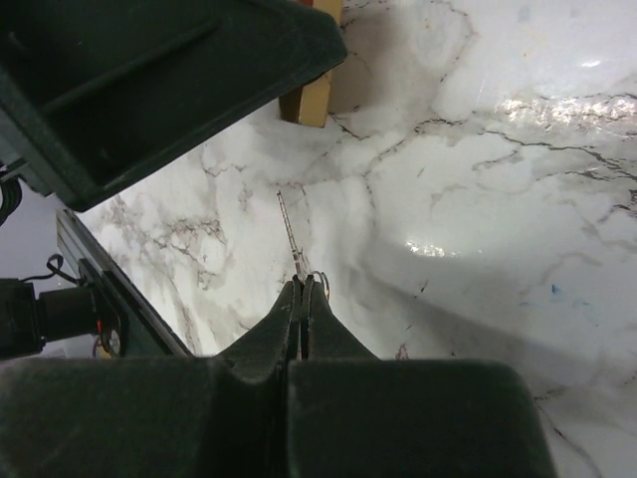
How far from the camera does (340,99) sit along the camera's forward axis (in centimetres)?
16.9

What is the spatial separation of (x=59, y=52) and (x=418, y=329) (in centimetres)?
14.1

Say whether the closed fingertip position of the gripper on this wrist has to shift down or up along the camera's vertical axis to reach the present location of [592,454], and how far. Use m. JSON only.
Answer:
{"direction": "down", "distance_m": 0.041}

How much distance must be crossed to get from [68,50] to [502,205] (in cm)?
12.8

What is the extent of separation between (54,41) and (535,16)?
0.129m

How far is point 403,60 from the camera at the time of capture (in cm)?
14.5

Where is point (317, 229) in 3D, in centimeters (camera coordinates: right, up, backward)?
(-0.2, 0.6, -18.9)

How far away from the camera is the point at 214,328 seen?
279mm

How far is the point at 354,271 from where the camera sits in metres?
0.173

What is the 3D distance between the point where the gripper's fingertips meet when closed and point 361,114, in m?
0.077

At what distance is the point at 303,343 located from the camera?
0.091 m

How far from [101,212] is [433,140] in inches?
18.23

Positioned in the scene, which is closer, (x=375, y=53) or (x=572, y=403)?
(x=572, y=403)

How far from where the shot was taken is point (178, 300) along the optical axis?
323 millimetres

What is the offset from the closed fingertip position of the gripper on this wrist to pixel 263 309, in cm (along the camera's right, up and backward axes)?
(-2.8, -2.0, -8.0)

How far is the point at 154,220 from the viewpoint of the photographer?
0.346m

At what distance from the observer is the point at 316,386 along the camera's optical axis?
3.3cm

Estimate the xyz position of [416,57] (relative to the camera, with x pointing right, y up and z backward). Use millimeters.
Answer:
(35, 67, -141)

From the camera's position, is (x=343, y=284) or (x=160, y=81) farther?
(x=343, y=284)

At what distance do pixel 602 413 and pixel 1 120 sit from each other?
0.169 meters

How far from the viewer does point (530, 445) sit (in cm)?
3.0

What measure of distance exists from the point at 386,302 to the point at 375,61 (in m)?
0.097

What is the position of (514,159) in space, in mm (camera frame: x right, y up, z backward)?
(59, 25, -119)

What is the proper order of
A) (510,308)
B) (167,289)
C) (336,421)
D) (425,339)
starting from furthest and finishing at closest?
(167,289) > (425,339) > (510,308) > (336,421)

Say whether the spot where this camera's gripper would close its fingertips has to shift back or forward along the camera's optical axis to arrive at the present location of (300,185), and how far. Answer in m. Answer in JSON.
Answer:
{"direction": "forward", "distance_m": 0.046}

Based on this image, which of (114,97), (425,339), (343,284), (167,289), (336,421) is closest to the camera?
(336,421)

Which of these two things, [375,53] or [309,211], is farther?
[309,211]
